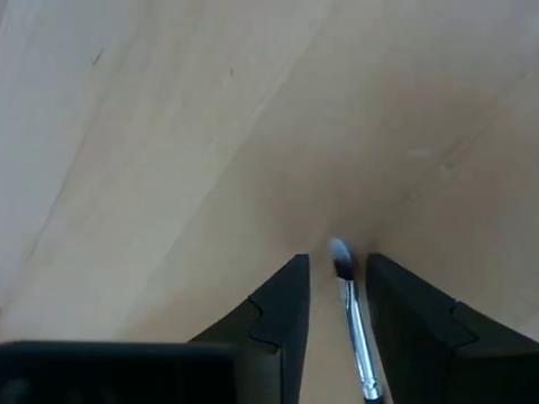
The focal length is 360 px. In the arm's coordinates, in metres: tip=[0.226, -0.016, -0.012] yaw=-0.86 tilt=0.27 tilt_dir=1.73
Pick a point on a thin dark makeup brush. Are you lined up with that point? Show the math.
Thin dark makeup brush: at (349, 314)
Going straight down, the gripper lands at: (327, 268)
Error right in the image: about 0.007 m
Error up in the image: about -0.013 m
Image right, in the arm's axes = (cos(yaw), sin(yaw)) = (cos(-0.86), sin(-0.86)) = (0.652, -0.758)
Image up, in the arm's axes = (-sin(yaw), cos(yaw)) = (0.758, 0.652)
Move = error right * image right + error up * image up = 0.007 * (0.652, -0.758) + (-0.013) * (0.758, 0.652) = (-0.005, -0.014) m
Goal = tip + move = (0.226, -0.016) + (-0.005, -0.014) = (0.221, -0.030) m
Length of the move = sqrt((-0.005)^2 + (-0.014)^2) = 0.015 m
Lined up (within 0.02 m)? 0.015 < 0.02, so yes
